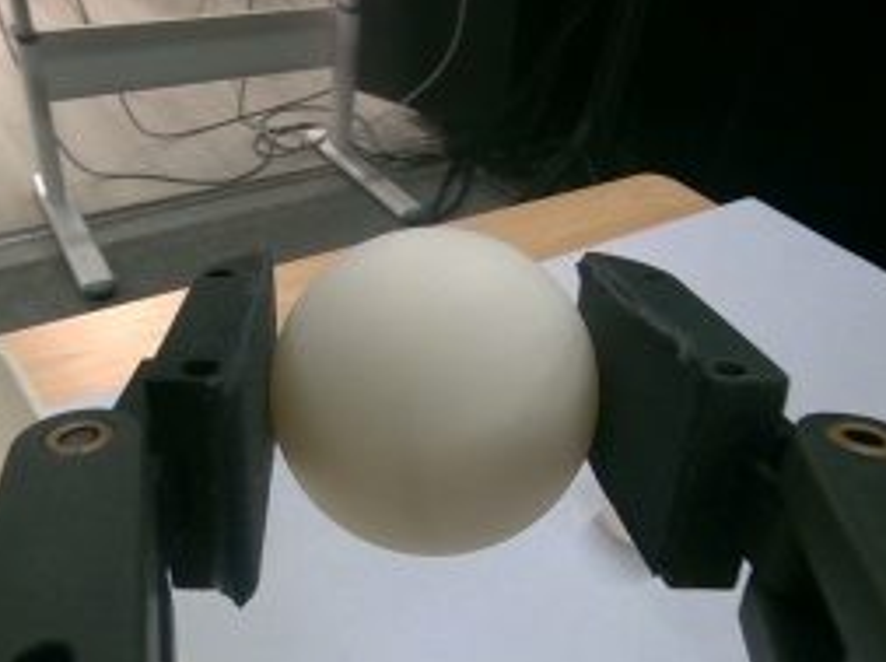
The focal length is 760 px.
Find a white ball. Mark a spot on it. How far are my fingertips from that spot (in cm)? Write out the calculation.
Where the fingertips would meet: at (411, 349), depth ≈ 10.8 cm
White ball: at (432, 383), depth ≈ 9.6 cm
Forward = object depth − fingertip depth = 9.6 − 10.8 = -1.2 cm
Right of the fingertips ≈ 0.2 cm
Down from the fingertips ≈ 0.5 cm
Distance = √(forward² + right² + down²) = √((-1.2)² + 0.2² + 0.5²) = 1.3 cm
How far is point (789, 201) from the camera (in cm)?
140.1
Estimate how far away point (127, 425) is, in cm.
7.8
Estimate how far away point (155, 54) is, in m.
1.73
